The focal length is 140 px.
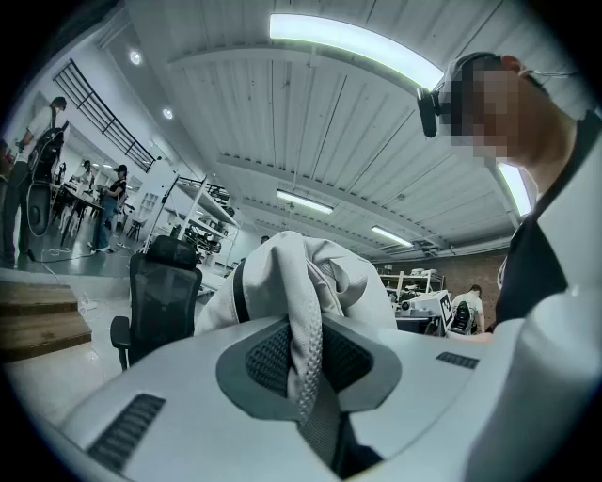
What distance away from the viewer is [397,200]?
225.1 centimetres

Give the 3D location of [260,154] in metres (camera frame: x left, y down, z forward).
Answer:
(0.768, -1.576, 2.254)

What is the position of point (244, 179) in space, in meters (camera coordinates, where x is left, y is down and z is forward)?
(1.458, -1.569, 3.203)

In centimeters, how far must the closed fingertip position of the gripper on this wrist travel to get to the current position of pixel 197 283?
117.5

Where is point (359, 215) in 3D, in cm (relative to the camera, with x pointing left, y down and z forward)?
(-133.7, -64.5, 317.4)

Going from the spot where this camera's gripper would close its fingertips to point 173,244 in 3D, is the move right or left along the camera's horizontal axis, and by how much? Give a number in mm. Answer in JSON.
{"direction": "left", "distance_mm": 899}

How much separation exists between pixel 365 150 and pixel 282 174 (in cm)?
149.7

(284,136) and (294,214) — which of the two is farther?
(294,214)

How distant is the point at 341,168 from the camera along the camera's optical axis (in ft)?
6.72

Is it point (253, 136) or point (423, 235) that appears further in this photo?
point (423, 235)

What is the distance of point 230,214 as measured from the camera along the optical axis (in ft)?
10.02

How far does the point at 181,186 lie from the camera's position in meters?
1.80

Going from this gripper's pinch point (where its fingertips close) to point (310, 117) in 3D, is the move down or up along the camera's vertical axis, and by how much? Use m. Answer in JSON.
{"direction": "up", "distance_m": 1.556}

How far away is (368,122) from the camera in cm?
121.8

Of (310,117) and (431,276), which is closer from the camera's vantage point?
(310,117)

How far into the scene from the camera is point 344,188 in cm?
252.2

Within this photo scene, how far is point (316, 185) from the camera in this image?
8.222 feet

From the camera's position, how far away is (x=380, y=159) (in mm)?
1633

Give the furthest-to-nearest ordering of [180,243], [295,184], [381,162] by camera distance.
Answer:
[295,184] → [381,162] → [180,243]

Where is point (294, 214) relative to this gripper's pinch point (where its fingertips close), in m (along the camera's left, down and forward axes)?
(0.252, -0.918, 4.150)

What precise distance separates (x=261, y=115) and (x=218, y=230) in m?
2.42

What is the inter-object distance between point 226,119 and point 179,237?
185.4 cm

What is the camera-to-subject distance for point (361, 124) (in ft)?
4.18

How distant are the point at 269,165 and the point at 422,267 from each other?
4517 mm

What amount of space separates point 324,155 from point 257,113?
3.657 ft

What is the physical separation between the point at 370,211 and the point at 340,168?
3.313 feet

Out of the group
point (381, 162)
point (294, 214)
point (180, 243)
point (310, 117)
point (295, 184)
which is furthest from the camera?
point (294, 214)
